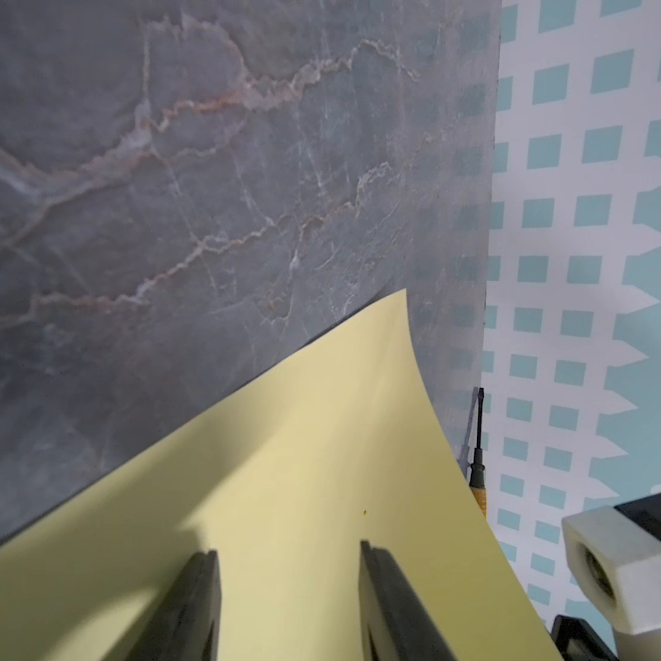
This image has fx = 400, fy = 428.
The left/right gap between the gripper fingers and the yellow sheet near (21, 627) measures 4.0 centimetres to the left.
